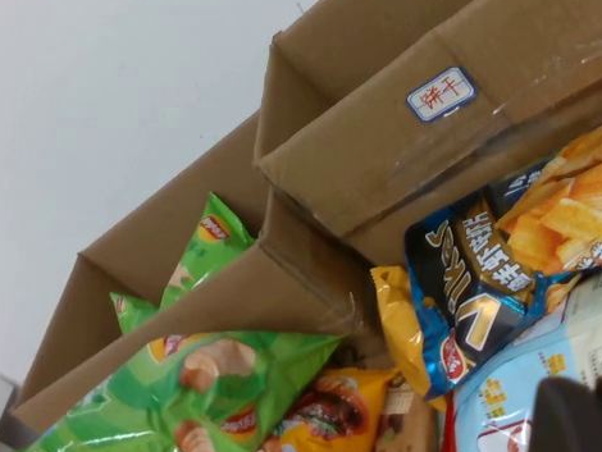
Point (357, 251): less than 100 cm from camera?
Yes.
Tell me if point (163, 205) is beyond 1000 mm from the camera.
No.
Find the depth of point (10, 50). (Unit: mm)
722 mm.
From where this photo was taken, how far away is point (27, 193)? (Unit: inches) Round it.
32 in.
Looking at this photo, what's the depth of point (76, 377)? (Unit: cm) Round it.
62 cm.
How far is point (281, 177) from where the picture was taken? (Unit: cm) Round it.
53 cm.
